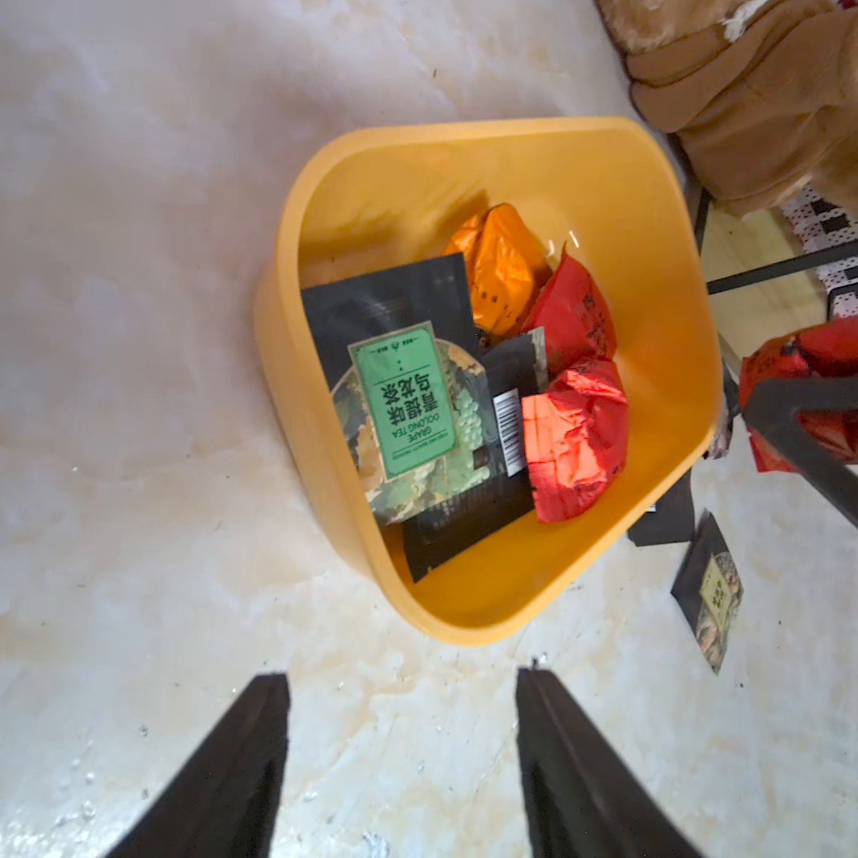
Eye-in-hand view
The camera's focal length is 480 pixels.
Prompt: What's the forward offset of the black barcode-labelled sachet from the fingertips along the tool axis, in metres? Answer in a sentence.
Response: The approach depth from the fingertips to the black barcode-labelled sachet is about 0.135 m.

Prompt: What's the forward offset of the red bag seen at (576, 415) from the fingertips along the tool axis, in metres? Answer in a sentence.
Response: The approach depth from the fingertips to the red bag seen at (576, 415) is about 0.128 m.

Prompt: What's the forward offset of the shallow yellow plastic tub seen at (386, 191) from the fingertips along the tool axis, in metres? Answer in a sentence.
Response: The approach depth from the fingertips to the shallow yellow plastic tub is about 0.142 m.

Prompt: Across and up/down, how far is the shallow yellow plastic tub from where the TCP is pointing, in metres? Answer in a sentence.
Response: Pointing the fingers straight at the shallow yellow plastic tub calls for a shift of 0.005 m to the left and 0.079 m up.

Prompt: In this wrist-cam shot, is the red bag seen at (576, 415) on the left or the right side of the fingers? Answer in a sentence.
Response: In this image, the red bag seen at (576, 415) sits on the gripper's right.

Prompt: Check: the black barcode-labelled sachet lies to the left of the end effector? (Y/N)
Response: N

